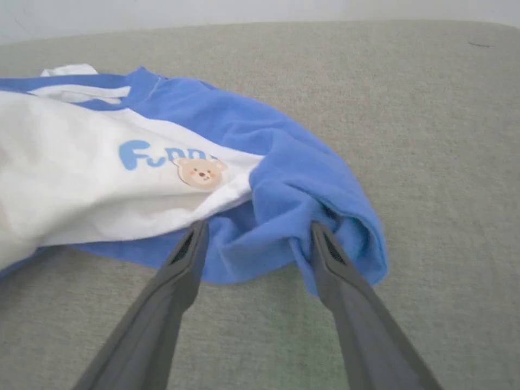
the garment at (148, 109) to the small bear at (199, 169) dist (metres) = 0.089
depth at the small bear at (199, 169) (metres) = 0.148
width (the small bear at (199, 169)) (metres) = 0.023
